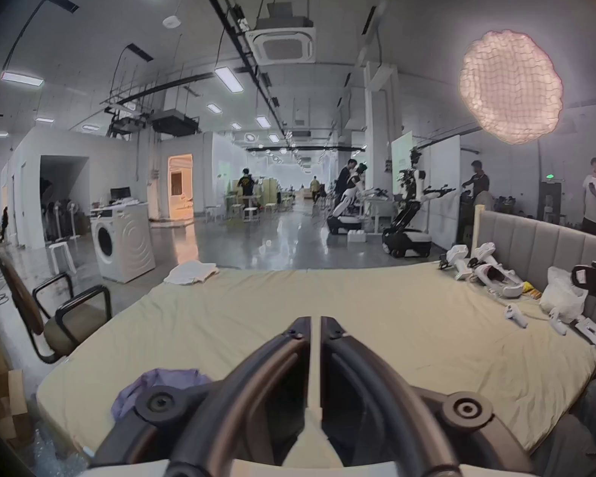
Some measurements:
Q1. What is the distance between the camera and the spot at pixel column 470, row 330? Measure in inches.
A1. 20.9

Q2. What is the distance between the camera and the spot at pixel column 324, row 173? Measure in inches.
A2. 280.3

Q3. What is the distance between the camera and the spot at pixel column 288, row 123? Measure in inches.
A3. 287.8

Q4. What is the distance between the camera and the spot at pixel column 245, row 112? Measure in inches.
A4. 261.7

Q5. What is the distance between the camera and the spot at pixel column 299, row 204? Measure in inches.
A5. 277.4

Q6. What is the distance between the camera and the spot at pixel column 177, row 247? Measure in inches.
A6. 141.4

